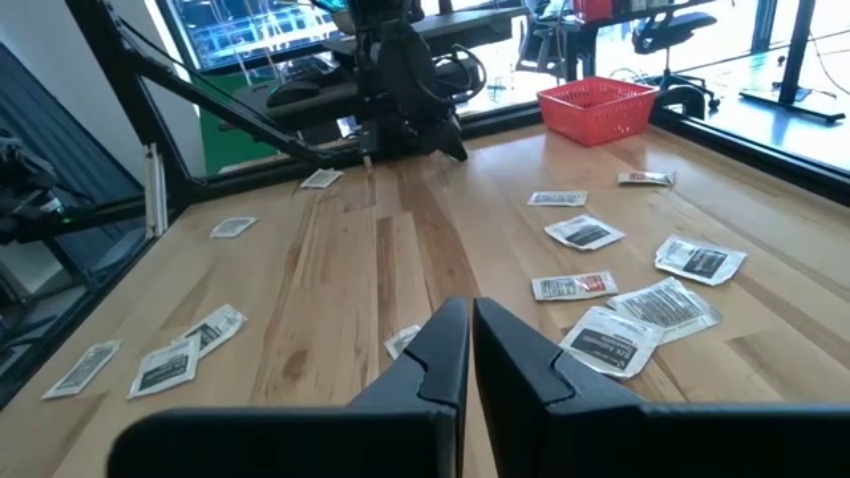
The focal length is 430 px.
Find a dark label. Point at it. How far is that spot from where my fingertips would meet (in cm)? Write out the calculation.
Where the fingertips would meet: pixel (476, 313), depth ≈ 10.9 cm
Dark label: pixel (598, 344), depth ≈ 28.3 cm
Ahead = object depth - fingertip depth = 28.3 - 10.9 = 17.4 cm
Right of the fingertips ≈ 9.7 cm
Down from the fingertips ≈ 5.0 cm
Distance = √(ahead² + right² + down²) = √(17.4² + 9.7² + 5.0²) = 20.5 cm
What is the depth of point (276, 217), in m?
0.59
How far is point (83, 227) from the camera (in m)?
0.70
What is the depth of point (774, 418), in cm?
3.5
